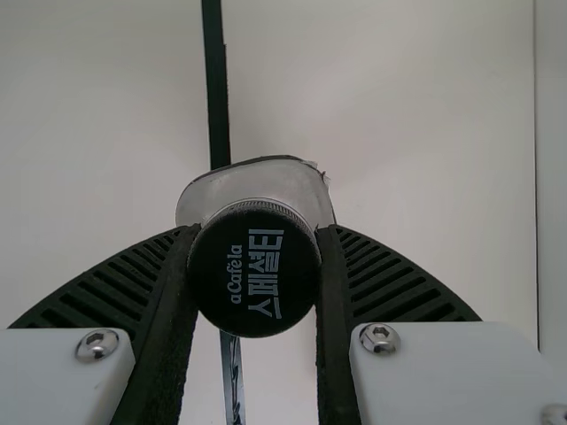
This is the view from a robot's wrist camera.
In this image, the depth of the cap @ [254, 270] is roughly 9.7 cm.
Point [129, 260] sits 9.7 cm from the camera.
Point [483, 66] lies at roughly 33.7 cm from the camera.
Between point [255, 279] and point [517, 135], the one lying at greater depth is point [517, 135].
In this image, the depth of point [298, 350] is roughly 33.1 cm.
